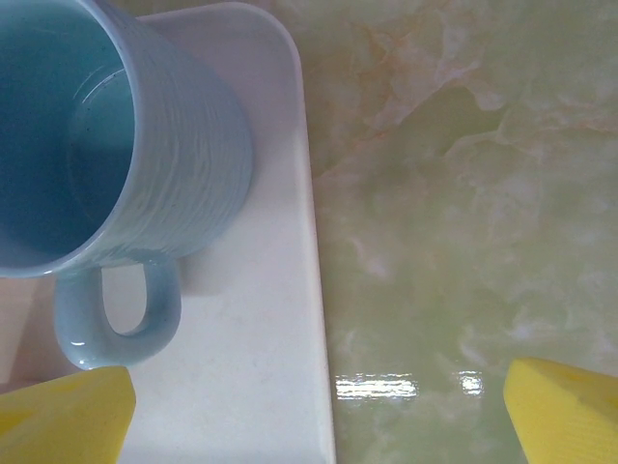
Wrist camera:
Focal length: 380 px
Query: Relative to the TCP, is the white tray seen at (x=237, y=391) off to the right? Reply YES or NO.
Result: NO
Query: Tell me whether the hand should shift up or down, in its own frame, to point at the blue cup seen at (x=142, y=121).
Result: Up
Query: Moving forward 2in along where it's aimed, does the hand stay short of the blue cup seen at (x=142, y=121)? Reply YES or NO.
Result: NO
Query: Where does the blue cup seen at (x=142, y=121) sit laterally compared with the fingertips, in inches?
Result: Left 1.9in
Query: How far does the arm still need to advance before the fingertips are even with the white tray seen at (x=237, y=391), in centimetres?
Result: 7.4cm
